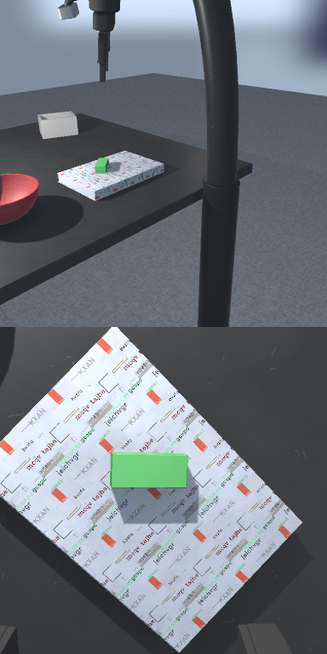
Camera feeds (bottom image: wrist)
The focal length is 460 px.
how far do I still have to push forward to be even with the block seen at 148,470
around 23.0cm

